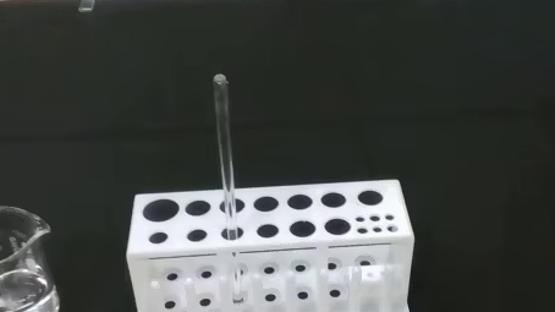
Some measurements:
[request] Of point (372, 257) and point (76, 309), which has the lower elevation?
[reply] It's point (76, 309).
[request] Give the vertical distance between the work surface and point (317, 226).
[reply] It's 0.087 m up.
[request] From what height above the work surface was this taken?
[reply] The camera is at 0.512 m.
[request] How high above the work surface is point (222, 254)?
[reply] It's 0.080 m up.
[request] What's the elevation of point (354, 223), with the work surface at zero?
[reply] It's 0.087 m up.
